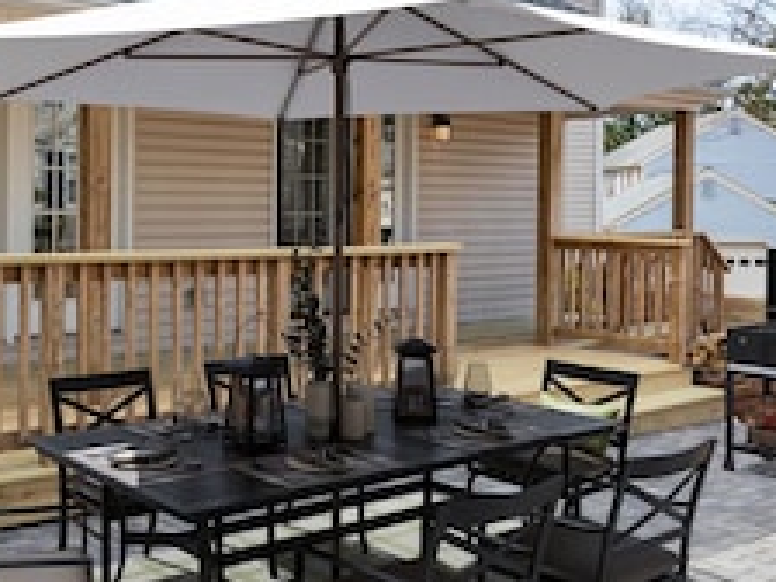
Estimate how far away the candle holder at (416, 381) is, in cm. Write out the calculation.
Edge pixels: (416, 337), (416, 425)
Actual size: about 36.6 cm
Size in the image = 425 - 337 = 88 px
Focal length: about 1080 px
Depth = focal length * actual size / size in the image = 1080 * 36.6 / 88 = 449.2 cm
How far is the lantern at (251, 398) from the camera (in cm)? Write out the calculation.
Edge pixels: (254, 354), (254, 454)
Actual size: about 37.9 cm
Size in the image = 454 - 354 = 100 px
Depth = focal length * actual size / size in the image = 1080 * 37.9 / 100 = 409.3 cm
